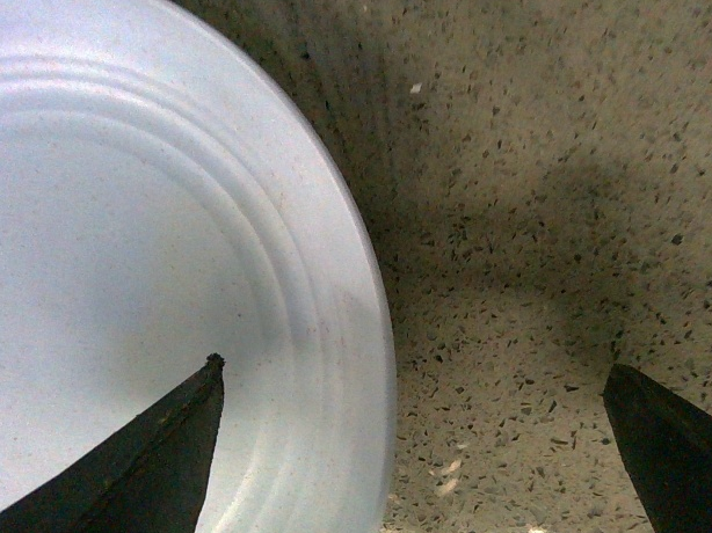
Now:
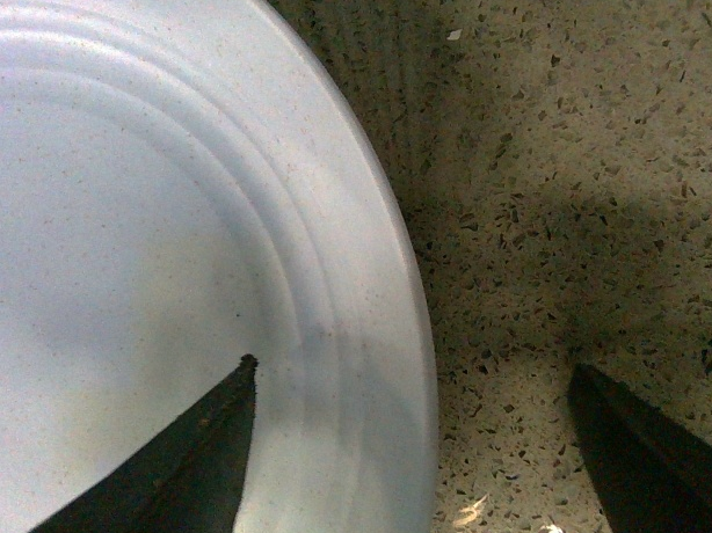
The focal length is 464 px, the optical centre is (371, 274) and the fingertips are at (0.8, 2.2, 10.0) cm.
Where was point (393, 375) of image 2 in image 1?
[363, 364]
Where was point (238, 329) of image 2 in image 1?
[239, 327]
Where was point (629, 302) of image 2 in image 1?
[554, 304]
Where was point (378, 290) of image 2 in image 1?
[352, 294]
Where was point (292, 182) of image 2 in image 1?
[284, 207]
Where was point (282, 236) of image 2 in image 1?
[275, 251]
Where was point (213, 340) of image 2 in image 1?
[219, 335]
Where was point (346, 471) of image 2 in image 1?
[326, 442]
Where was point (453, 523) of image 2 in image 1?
[416, 484]
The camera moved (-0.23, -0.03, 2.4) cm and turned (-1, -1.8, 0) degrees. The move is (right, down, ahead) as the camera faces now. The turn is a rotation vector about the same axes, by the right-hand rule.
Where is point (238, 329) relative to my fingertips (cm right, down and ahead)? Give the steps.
Same point in image 1: (239, 327)
Lens distortion: small
Without the rotation = (239, 327) rotated by (1, 1.8, 0) degrees = (255, 318)
Shift in x = 255 - 238 = 17 px
Pixels from centre = 255 - 371 = -116 px
Depth = (focal length × move right - pixels from centre × move ahead) / shift = (464 × (-0.23) - (-116) × 2.4) / 17 = (-106.72 - (-278.4)) / 17 = 171.68 / 17 = 10.1 cm
Right of the camera = (x - centre x) × depth / focal length = (238 - 371) × 10.1 / 464 = -2.9 cm
Down from the camera = (y - centre y) × depth / focal length = (329 - 274) × 10.1 / 464 = 1.2 cm
Offset = (right, down, depth) - fingertips = (-2.9, 1.2, 10.1) - (0.8, 2.2, 10.0) = (-3.7, -1.0, 0.1) cm
Between the fingers? maybe
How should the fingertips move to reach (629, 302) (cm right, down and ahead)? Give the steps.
Same point in image 1: (554, 304)
Lens distortion: small
Without the rotation = (554, 304) rotated by (1, 1.8, 0) degrees = (571, 296)
Shift in x = 571 - 629 = -58 px
Pixels from centre = 571 - 371 = 200 px
Depth = (focal length × move right - pixels from centre × move ahead) / shift = (464 × (-0.23) - 200 × 2.4) / (-58) = (-106.72 - 480) / (-58) = -586.72 / (-58) = 10.1 cm
Right of the camera = (x - centre x) × depth / focal length = (629 - 371) × 10.1 / 464 = 5.6 cm
Down from the camera = (y - centre y) × depth / focal length = (302 - 274) × 10.1 / 464 = 0.6 cm
Offset = (right, down, depth) - fingertips = (5.6, 0.6, 10.1) - (0.8, 2.2, 10.0) = (4.8, -1.6, 0.1) cm
Between the fingers? maybe
